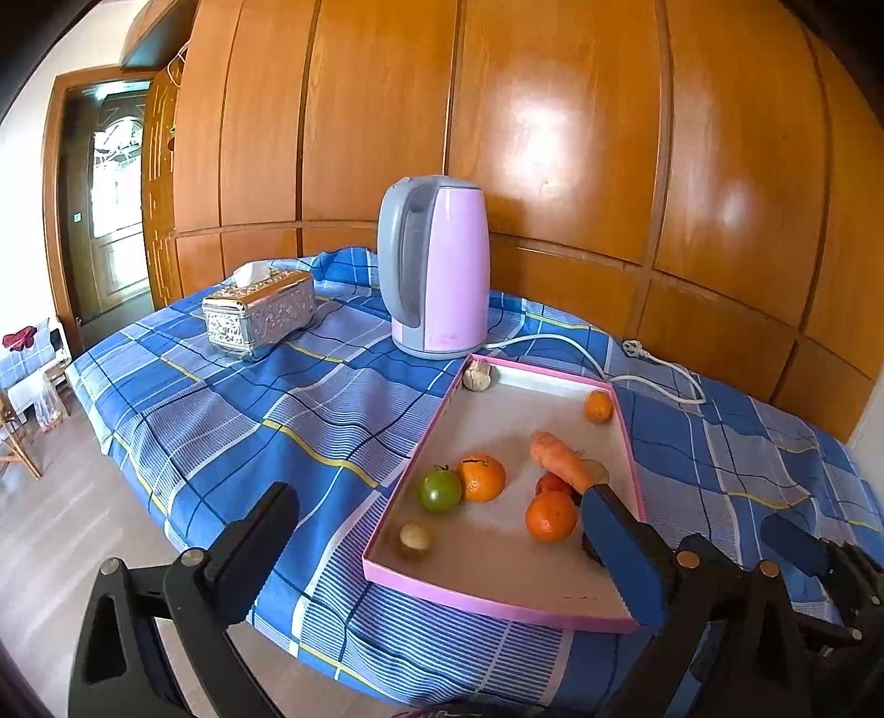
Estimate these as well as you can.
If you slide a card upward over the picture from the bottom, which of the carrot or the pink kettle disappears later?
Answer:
the pink kettle
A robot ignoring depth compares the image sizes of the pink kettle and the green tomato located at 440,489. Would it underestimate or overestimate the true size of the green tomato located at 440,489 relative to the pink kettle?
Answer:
overestimate
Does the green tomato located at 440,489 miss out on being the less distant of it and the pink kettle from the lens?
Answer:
no
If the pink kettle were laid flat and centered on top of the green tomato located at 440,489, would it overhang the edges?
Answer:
yes
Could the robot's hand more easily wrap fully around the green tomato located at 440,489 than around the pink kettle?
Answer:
yes
